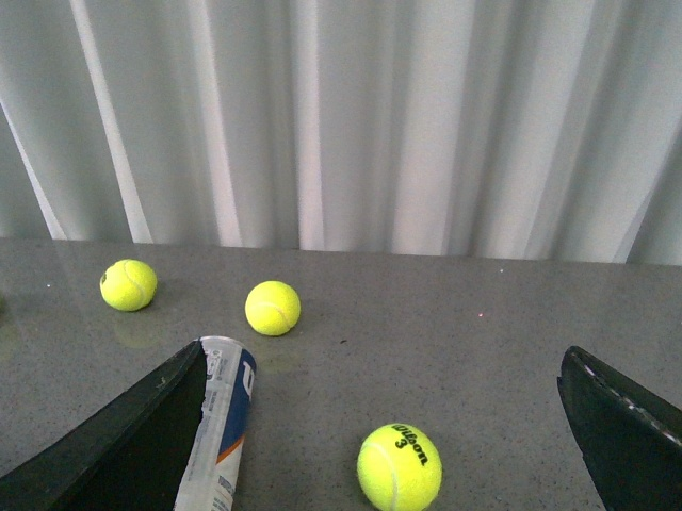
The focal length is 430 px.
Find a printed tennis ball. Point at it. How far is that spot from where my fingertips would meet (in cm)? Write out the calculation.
Where the fingertips would meet: at (374, 355), depth ≈ 10.0 cm
Printed tennis ball: at (399, 460), depth ≈ 31.2 cm
Forward = object depth - fingertip depth = 31.2 - 10.0 = 21.2 cm
Right of the fingertips ≈ 3.5 cm
Down from the fingertips ≈ 12.5 cm
Straight-line distance = √(forward² + right² + down²) = √(21.2² + 3.5² + 12.5²) = 24.9 cm
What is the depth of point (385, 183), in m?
0.686
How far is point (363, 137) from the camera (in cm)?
64.1
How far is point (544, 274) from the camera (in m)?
0.683
